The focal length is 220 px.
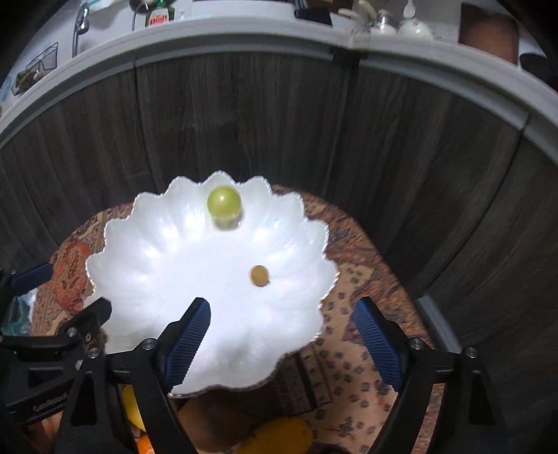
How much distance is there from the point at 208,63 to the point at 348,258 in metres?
0.42

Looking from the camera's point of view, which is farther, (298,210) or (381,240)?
(381,240)

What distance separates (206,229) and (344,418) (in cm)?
29.3

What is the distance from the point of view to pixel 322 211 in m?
0.37

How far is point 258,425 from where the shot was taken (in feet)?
0.48

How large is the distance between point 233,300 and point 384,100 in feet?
1.34

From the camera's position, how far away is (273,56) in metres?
0.30

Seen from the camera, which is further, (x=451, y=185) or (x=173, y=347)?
(x=451, y=185)

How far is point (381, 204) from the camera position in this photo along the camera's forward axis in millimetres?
389

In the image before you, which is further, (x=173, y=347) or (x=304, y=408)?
(x=304, y=408)

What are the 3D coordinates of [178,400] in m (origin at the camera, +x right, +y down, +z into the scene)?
(-0.100, 0.155, 0.148)

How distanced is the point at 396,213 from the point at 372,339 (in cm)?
33.3

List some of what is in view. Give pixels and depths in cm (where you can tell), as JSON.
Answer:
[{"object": "white scalloped bowl", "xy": [146, 265], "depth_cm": 24.3}, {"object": "green apple", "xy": [224, 203], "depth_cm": 26.5}, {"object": "yellow fruit", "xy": [279, 437]}, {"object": "small brown fruit", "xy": [259, 275], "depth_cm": 24.6}]

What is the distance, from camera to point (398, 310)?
241 mm

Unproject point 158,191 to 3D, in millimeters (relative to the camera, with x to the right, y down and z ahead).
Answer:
(-284, -113, 429)

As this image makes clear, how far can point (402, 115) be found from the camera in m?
0.28

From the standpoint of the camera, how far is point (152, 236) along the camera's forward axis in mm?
262

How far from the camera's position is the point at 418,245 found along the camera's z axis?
0.32 m
